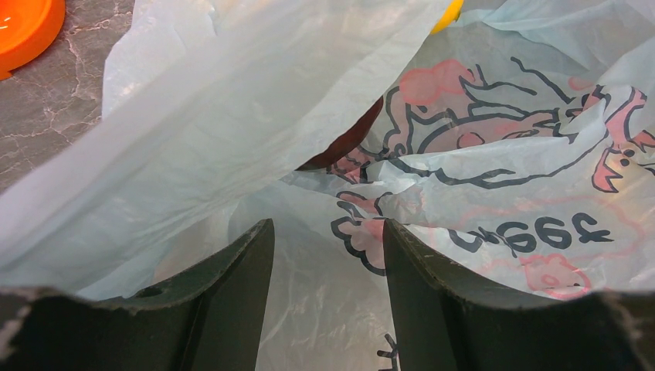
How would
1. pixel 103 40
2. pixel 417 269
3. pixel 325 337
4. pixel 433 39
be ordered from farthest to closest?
pixel 433 39
pixel 103 40
pixel 325 337
pixel 417 269

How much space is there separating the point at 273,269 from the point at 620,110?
230 mm

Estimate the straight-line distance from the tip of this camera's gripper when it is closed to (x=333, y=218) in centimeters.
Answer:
1.0

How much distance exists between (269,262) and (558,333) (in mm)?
106

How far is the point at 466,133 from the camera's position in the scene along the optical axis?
24.6 cm

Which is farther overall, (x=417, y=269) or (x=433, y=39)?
(x=433, y=39)

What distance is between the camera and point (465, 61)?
0.860ft

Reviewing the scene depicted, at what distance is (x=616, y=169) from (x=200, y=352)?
28.1 cm

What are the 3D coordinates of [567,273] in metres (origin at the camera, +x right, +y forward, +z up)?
(0.140, 0.198, -0.052)

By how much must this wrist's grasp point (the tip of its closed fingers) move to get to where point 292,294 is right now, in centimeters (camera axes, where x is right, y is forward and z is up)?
(-1.8, 1.3, -3.4)

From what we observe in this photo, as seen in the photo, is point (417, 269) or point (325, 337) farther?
point (325, 337)

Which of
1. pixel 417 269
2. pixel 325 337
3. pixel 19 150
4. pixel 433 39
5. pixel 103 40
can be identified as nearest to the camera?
pixel 417 269

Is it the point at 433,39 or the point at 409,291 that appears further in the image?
the point at 433,39

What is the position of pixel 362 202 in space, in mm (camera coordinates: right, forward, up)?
(17, 188, -9)

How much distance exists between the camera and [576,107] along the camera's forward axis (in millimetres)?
260

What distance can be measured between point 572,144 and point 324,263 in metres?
0.158

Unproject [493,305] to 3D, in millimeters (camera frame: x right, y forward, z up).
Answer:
(27, 56, -20)

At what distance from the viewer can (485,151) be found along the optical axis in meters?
0.199

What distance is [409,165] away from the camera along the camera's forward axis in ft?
0.631

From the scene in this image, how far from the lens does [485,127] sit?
249 millimetres

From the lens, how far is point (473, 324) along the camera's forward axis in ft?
0.181

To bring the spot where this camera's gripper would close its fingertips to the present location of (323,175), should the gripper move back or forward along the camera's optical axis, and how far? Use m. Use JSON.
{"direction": "forward", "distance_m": 0.043}

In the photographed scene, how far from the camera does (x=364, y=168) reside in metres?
0.206

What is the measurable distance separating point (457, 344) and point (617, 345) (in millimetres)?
33

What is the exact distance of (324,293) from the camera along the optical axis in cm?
16.4

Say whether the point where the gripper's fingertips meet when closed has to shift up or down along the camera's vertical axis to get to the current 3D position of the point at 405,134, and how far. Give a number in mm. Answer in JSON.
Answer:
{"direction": "up", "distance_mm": 55}

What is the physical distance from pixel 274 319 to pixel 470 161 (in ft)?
0.472
